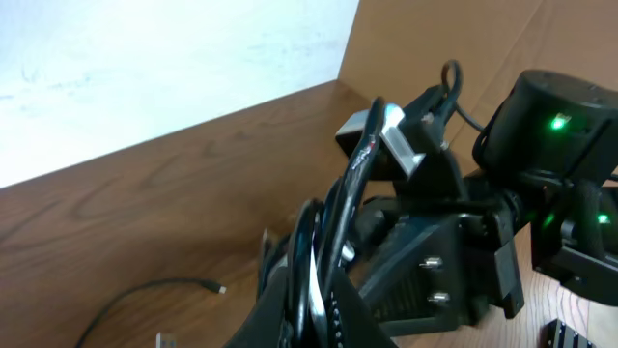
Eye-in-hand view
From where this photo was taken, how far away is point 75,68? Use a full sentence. In camera coordinates, point 75,68 has a depth of 44.3cm.
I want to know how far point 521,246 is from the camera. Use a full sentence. The camera's distance to point 521,246 comes out to 65.3cm.
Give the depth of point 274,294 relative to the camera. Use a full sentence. In this image, the depth of point 274,294 is roughly 7.5cm.
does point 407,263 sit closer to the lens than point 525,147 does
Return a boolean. true
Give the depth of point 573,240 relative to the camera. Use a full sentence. The camera's distance to point 573,240 comes out to 18.1cm.
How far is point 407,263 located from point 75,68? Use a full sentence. The distance from point 407,263 to point 75,68 is 51.8cm.
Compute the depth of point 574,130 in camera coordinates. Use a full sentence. Point 574,130 appears at a camera distance of 17.2cm.
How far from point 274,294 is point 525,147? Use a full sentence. The vector from point 525,147 to point 274,294 has a length of 18.6cm.
